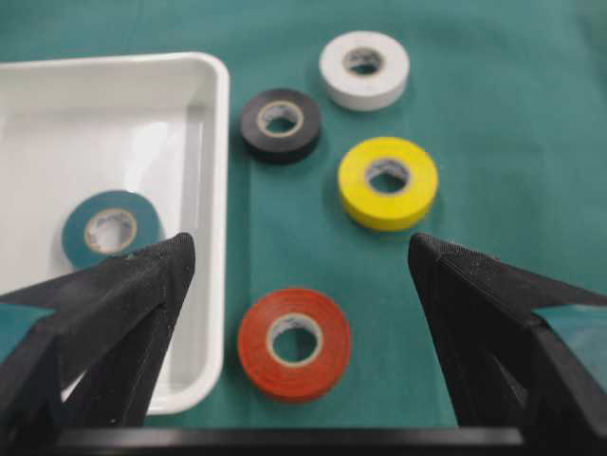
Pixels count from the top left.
What is the depth value of point (x=198, y=359) (inches)? Just the number. 16.1
How much extra depth does point (x=387, y=379) have over point (x=534, y=370) (inches)? Just the number. 12.1
How far from the camera would you say point (x=100, y=399) is (inches)? Just the number. 5.0
how far is it point (x=387, y=379) to point (x=380, y=319)
Use inches. Just the number. 1.7
Is the separation between point (x=481, y=336) and the camera under 7.9 in? Yes
How far into the scene is point (x=380, y=319), counting from the camera (inches)? Just the number. 16.7
Now find how far point (x=100, y=399) is from point (x=532, y=308). Use inches. Just the number. 3.5
Give me the range from the camera to point (x=532, y=308). Use inches. Just the number. 4.1
